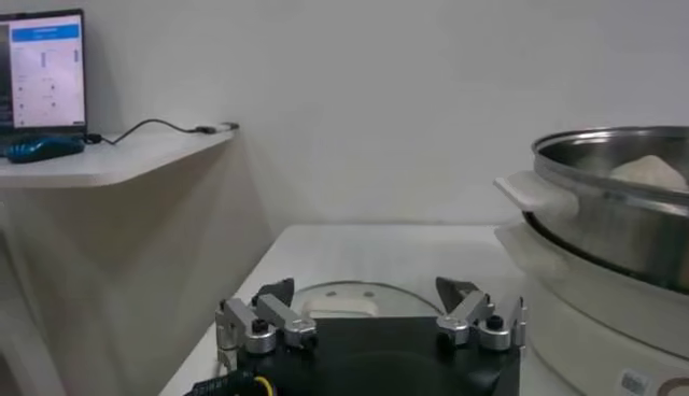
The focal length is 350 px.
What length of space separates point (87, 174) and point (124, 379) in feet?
2.898

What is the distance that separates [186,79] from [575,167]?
0.714 metres

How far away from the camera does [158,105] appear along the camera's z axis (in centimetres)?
75.7

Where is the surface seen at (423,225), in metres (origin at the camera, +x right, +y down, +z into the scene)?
(0.154, 0.049, 0.721)

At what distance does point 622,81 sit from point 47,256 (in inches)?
53.35

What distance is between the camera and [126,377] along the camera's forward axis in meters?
1.021

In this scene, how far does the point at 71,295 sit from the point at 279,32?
0.899 m

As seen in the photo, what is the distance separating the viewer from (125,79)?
751 mm

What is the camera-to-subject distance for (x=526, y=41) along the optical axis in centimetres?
60.4

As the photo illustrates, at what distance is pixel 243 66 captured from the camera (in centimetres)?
70.1

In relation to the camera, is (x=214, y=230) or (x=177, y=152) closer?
(x=177, y=152)

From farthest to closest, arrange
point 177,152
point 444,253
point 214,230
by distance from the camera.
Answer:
point 214,230, point 444,253, point 177,152

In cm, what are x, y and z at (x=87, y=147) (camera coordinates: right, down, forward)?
(-46.0, -9.4, 61.9)

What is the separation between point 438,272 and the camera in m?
0.557

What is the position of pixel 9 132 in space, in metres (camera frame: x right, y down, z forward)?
(-0.717, -0.145, 0.742)

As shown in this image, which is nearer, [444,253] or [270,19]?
[444,253]

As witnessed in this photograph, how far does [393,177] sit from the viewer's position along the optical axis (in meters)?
0.719

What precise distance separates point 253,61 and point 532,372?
67.7 centimetres

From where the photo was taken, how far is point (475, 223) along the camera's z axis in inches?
28.29

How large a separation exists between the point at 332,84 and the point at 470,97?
26.2cm

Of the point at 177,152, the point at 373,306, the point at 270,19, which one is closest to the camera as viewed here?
the point at 373,306

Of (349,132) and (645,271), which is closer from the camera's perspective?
(645,271)

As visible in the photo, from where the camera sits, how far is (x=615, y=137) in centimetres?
43.7
